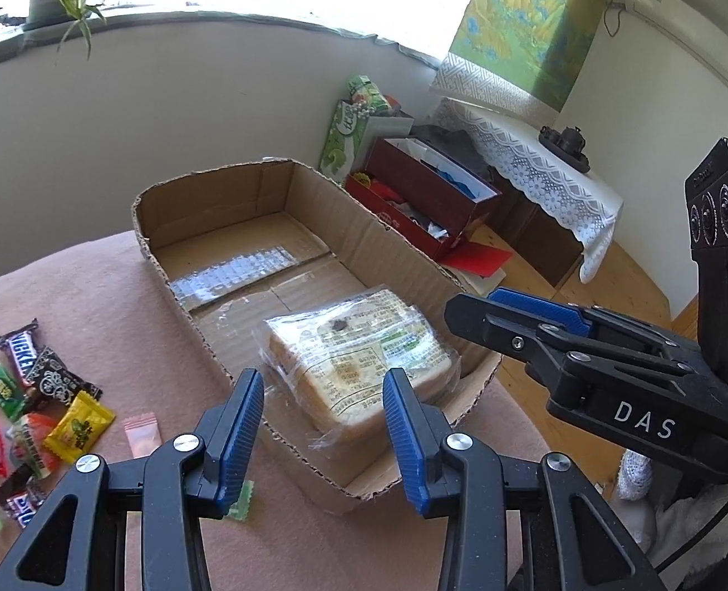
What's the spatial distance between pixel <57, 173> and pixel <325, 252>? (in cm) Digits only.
56.8
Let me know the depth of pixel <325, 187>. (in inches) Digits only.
11.9
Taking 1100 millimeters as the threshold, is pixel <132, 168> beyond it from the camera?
No
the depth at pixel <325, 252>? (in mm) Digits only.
319
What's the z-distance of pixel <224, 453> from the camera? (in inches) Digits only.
2.9
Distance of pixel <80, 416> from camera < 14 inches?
Yes
